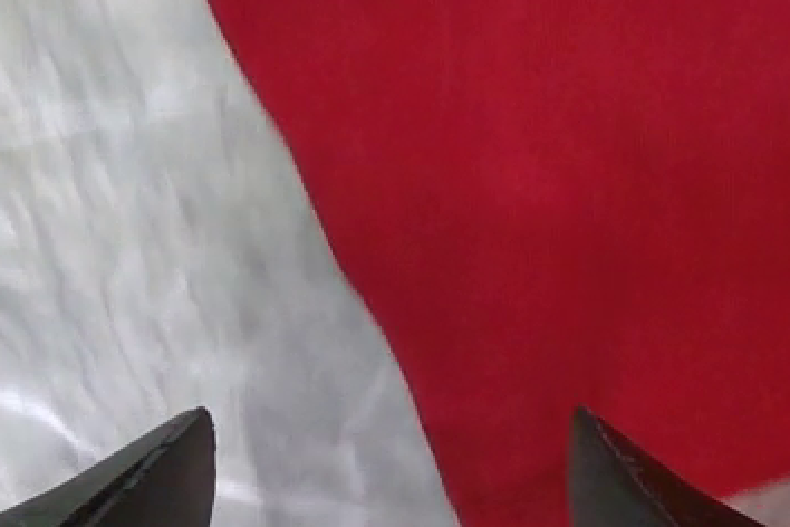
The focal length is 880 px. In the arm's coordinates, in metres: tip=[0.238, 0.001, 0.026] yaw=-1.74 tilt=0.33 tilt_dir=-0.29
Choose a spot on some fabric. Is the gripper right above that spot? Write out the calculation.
Fabric: pixel (695, 108)
Where the gripper would land: (386, 367)
Error right in the picture ≈ 0.050 m
Error up in the picture ≈ 0.050 m
Picture right, in the arm's axes = (cos(yaw), sin(yaw)) = (cos(-1.74), sin(-1.74)) = (-0.168, -0.986)
Picture up, in the arm's axes = (-sin(yaw), cos(yaw)) = (0.986, -0.168)
Move = error right × picture right + error up × picture up = 0.050 × (-0.168, -0.986) + 0.050 × (0.986, -0.168) = (0.041, -0.058) m
Target = tip + move = (0.238, 0.001) + (0.041, -0.058) = (0.279, -0.057) m
Length of the move = √(0.041² + (-0.058)²) = 0.071 m
Lined up (within 0.02 m)? 0.071 ≥ 0.02, so no
